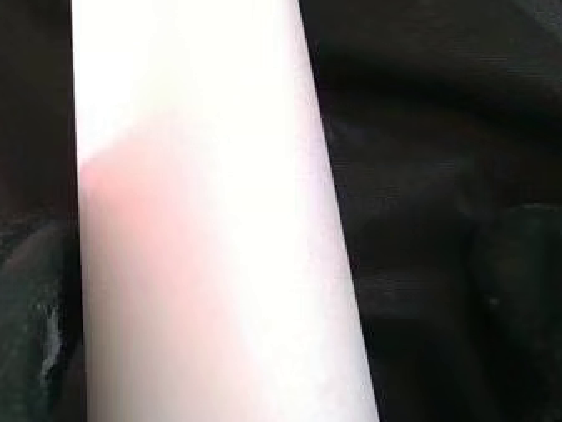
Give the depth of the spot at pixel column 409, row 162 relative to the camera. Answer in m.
It's roughly 0.105 m from the lens.
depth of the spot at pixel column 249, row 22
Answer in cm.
Roughly 8.9 cm from the viewpoint.
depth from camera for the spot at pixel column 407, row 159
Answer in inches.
Maybe 4.1 in.
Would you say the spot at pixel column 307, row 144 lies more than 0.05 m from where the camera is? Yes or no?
yes
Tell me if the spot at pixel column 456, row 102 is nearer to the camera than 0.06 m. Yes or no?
no
